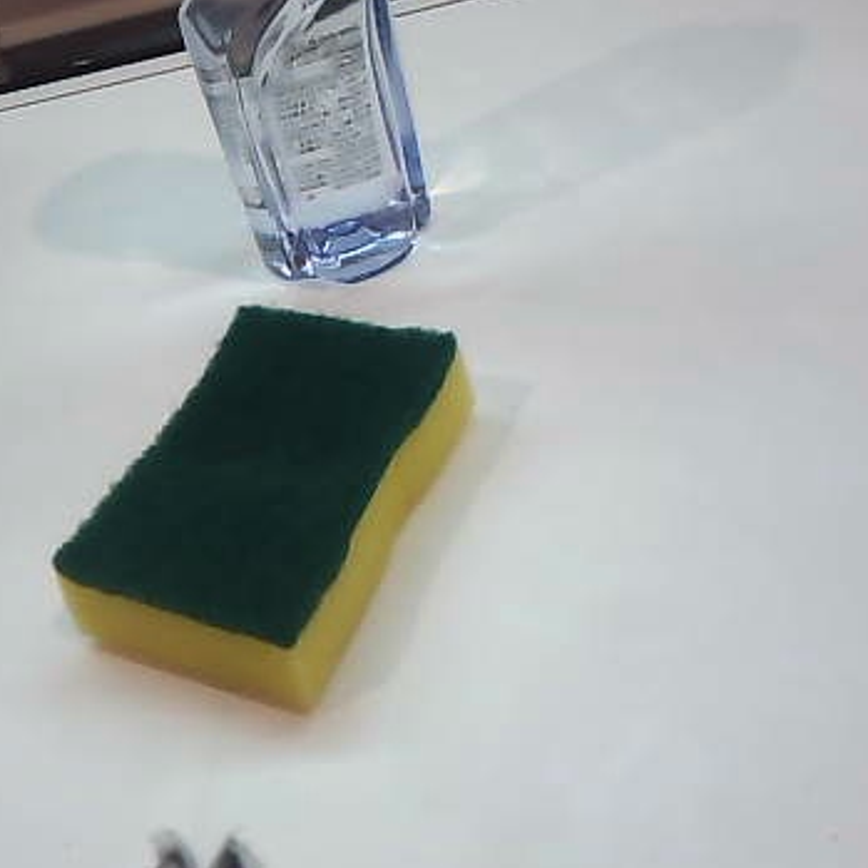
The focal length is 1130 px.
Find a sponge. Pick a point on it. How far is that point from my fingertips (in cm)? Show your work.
Where the fingertips would meet: pixel (209, 862), depth ~ 9.6 cm
Sponge: pixel (227, 568), depth ~ 26.5 cm
Forward = object depth - fingertip depth = 26.5 - 9.6 = 16.9 cm
Right of the fingertips ~ -1.2 cm
Down from the fingertips ~ -0.3 cm
Total distance = sqrt(forward**2 + right**2 + down**2) = sqrt(16.9**2 + (-1.2)**2 + (-0.3)**2) = 16.9 cm
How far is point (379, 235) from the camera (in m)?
0.368
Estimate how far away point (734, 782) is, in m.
0.228
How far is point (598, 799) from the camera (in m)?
0.233
